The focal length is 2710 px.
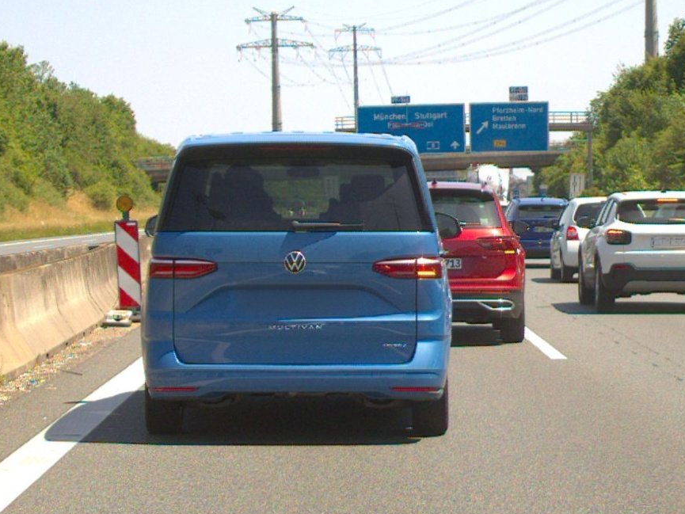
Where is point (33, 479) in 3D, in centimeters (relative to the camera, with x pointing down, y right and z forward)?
(116, -162, 1429)

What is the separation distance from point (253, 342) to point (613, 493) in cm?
310

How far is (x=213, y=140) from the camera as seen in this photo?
16.6 metres

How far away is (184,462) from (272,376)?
0.93 m

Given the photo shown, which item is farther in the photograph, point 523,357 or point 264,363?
point 523,357

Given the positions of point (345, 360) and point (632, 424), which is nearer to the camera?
point (345, 360)

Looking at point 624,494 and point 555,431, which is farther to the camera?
point 555,431

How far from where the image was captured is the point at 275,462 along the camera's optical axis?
15.3 m

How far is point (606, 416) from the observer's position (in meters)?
18.4

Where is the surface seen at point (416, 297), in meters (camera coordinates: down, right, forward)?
(0.24, 0.44, 16.03)

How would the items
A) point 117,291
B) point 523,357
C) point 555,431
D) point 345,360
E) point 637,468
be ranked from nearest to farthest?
point 637,468 < point 345,360 < point 555,431 < point 523,357 < point 117,291

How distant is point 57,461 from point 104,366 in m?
8.24

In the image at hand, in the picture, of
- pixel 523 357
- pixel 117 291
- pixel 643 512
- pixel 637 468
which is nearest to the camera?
pixel 643 512

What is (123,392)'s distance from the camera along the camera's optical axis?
20.4m

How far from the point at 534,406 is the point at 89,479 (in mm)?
5454

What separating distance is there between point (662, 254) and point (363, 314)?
58.4 feet

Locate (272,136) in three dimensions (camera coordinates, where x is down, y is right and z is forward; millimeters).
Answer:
(-724, -425, 16424)

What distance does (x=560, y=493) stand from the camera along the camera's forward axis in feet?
45.9

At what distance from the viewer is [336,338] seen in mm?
15996

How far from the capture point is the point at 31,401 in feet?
64.5

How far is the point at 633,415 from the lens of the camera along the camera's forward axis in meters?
18.4

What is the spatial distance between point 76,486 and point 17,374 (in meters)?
6.50

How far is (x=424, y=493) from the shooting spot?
13.7 metres
